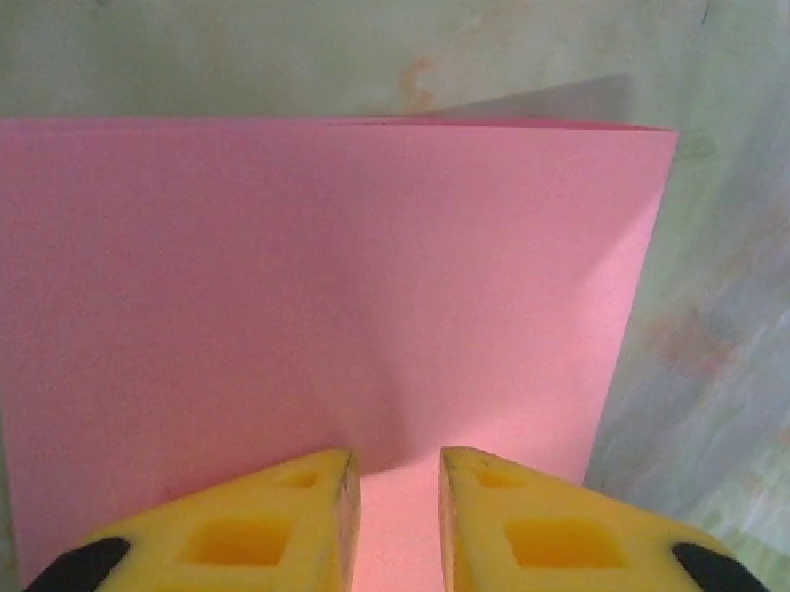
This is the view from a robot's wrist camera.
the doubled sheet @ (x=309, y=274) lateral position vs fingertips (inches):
left: 0.4
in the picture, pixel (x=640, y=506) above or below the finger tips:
below
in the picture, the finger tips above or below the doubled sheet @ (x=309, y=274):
below
